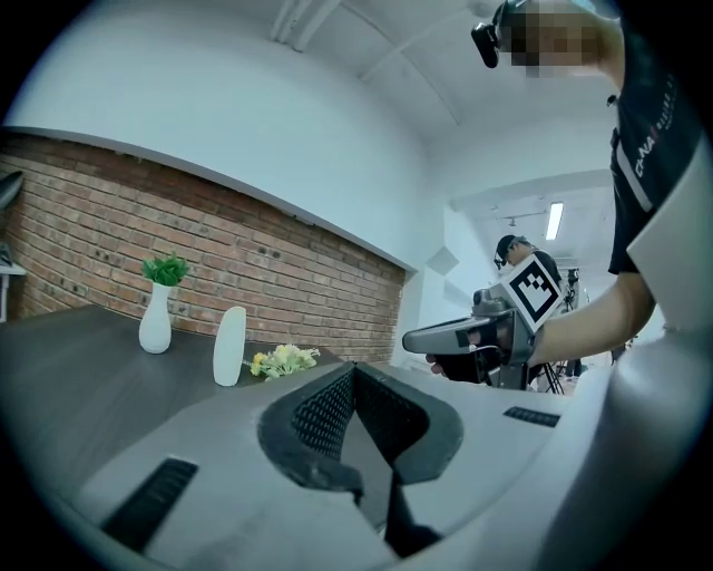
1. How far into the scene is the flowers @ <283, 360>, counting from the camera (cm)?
Roughly 44.3 cm.
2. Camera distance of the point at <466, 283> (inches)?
Roughly 84.9 in from the viewpoint.
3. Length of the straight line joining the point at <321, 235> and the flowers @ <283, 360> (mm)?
About 731 mm.
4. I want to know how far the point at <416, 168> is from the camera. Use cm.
Somewhere near 145.2 cm.
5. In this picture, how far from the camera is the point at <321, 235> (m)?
Roughly 0.968 m.
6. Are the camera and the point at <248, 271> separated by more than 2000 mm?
no
